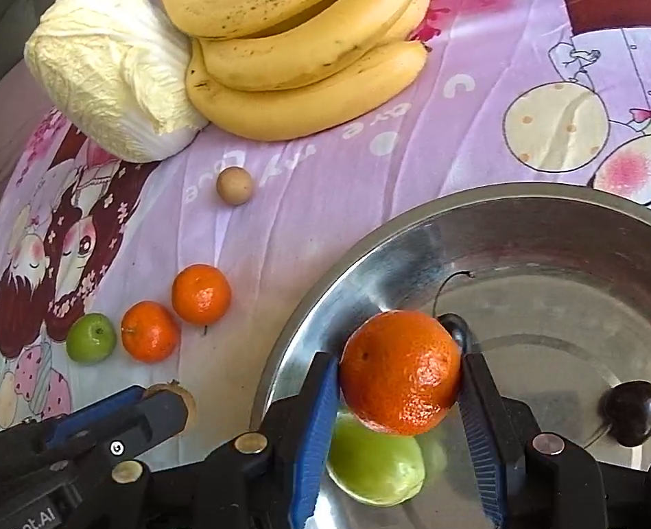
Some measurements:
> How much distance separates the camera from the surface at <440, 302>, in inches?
7.7 in
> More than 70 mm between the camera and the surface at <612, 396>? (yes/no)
yes
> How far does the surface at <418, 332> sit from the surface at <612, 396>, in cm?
10.0 cm
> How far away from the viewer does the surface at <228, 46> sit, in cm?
24.4 cm
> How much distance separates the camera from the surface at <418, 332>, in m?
0.111 m
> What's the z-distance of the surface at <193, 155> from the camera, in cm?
31.8 cm
